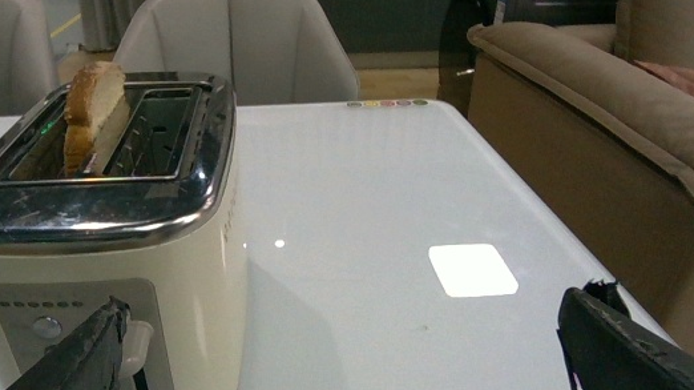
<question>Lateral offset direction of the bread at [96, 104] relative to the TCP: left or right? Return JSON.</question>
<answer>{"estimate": "left"}</answer>
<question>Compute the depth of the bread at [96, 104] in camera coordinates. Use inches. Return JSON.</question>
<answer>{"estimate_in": 13.5}</answer>
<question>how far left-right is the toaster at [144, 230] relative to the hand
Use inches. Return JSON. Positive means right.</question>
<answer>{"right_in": -2.8}</answer>
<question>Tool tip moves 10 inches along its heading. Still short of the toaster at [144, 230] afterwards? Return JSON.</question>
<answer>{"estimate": false}</answer>
